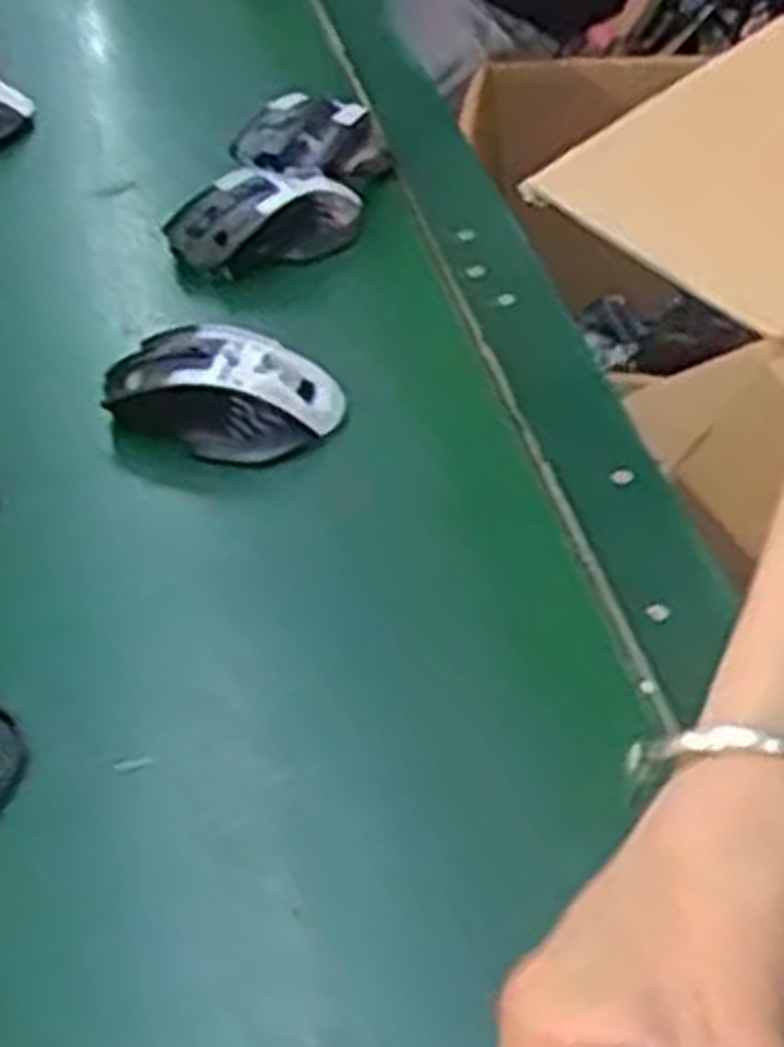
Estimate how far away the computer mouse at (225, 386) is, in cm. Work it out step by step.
Opposite edges: (125, 355), (327, 437)
Real span ≈ 10.6 cm
Span in the image = √((327 − 125)² + (437 − 355)²) = 218 px
Focal length ≈ 1470 px
Depth = focal length × real span / span in the image = 1470 × 10.6 / 218 = 71.5 cm
